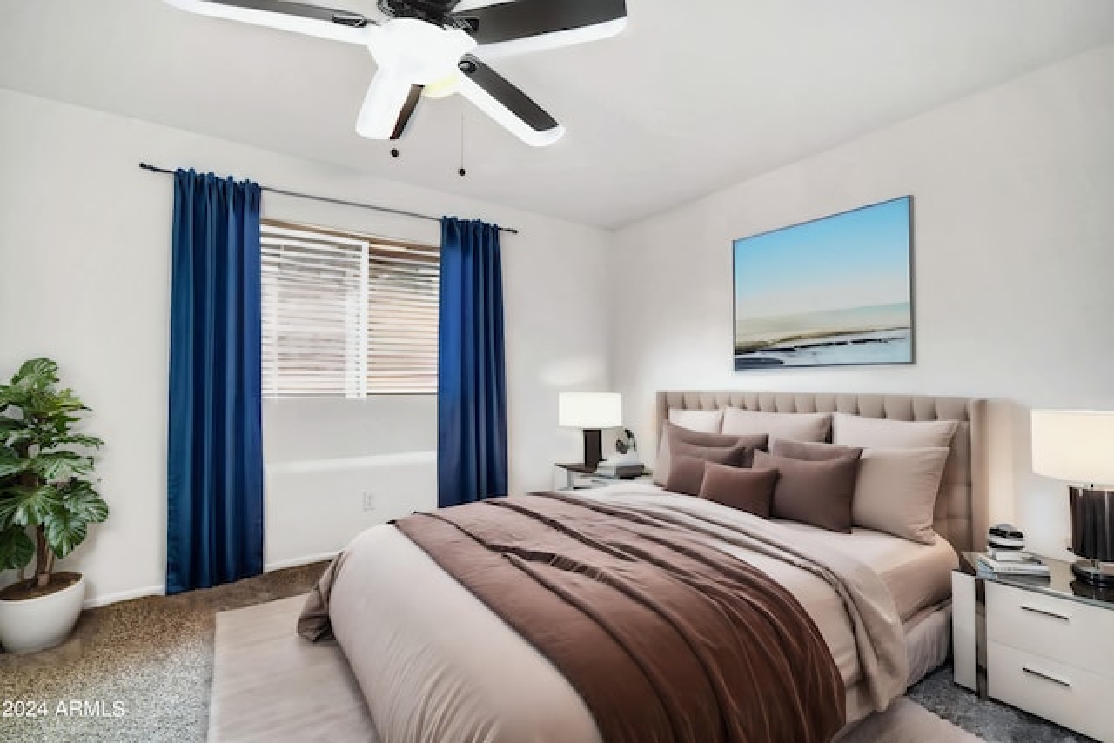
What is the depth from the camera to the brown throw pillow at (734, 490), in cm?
248.0
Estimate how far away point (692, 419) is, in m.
3.406
